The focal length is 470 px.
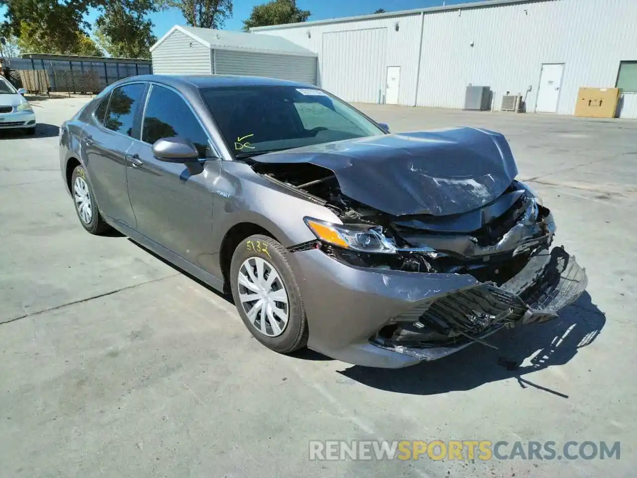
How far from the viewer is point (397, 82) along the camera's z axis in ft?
97.6

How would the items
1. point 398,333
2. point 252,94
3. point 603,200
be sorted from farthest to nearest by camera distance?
point 603,200 → point 252,94 → point 398,333

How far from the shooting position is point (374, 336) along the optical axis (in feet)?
7.93

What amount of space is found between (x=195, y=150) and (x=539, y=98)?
2528cm

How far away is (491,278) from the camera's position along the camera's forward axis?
2758 millimetres

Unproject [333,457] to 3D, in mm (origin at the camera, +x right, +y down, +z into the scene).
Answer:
(70, 1012, 2176)

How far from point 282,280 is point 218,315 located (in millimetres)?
951

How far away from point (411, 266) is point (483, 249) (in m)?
0.49

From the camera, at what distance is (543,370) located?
2795 millimetres

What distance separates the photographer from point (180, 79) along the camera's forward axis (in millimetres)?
3689

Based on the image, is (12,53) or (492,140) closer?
(492,140)

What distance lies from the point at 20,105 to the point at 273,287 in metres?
13.1

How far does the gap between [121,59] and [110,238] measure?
126ft

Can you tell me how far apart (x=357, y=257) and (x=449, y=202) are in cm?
66

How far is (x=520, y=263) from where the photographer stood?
2.90 m

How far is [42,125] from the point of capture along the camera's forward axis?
15.4m

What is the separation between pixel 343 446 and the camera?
2236 millimetres

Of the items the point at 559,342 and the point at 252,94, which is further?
the point at 252,94

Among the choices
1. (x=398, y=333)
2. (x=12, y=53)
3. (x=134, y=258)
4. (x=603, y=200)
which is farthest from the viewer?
(x=12, y=53)

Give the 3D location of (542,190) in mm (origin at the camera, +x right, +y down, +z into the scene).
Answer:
(3387, -735, 7117)

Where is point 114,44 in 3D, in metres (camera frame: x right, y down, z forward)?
(-22.92, -21.81, 52.75)

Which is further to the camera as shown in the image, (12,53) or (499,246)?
(12,53)

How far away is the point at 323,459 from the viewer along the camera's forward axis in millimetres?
2162
